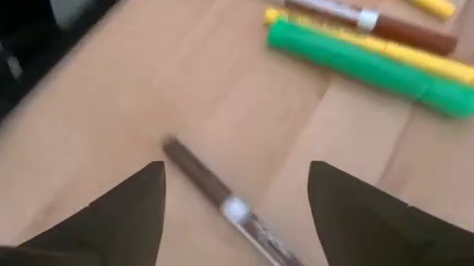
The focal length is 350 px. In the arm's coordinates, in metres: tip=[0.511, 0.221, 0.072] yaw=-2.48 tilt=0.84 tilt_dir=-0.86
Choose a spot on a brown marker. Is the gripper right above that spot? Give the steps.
Brown marker: pixel (242, 220)
Spot straight below the gripper: (236, 219)
Gap right in the picture ≈ 0.002 m
Gap up in the picture ≈ 0.000 m
Picture right, in the arm's axes = (cos(yaw), sin(yaw)) = (cos(-2.48), sin(-2.48)) = (-0.789, -0.614)
Picture up, in the arm's axes = (-sin(yaw), cos(yaw)) = (0.614, -0.789)
Move = gap right * picture right + gap up * picture up = 0.002 * (-0.789, -0.614) + 0.000 * (0.614, -0.789) = (-0.002, -0.001) m
New position = tip + move = (0.511, 0.221) + (-0.002, -0.001) = (0.509, 0.220) m
Length of the move = sqrt((-0.002)^2 + (-0.001)^2) = 0.002 m
Lined up (within 0.02 m)? 0.002 < 0.02, so yes
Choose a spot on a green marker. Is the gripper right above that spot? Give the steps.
Green marker: pixel (372, 72)
Spot straight below the gripper: (236, 219)
Gap right in the picture ≈ 0.079 m
Gap up in the picture ≈ 0.079 m
Picture right, in the arm's axes = (cos(yaw), sin(yaw)) = (cos(-2.48), sin(-2.48)) = (-0.789, -0.614)
Picture up, in the arm's axes = (-sin(yaw), cos(yaw)) = (0.614, -0.789)
Move = gap right * picture right + gap up * picture up = 0.079 * (-0.789, -0.614) + 0.079 * (0.614, -0.789) = (-0.014, -0.111) m
New position = tip + move = (0.511, 0.221) + (-0.014, -0.111) = (0.497, 0.110) m
Length of the move = sqrt((-0.014)^2 + (-0.111)^2) = 0.112 m
Lined up (within 0.02 m)? 0.112 >= 0.02, so no
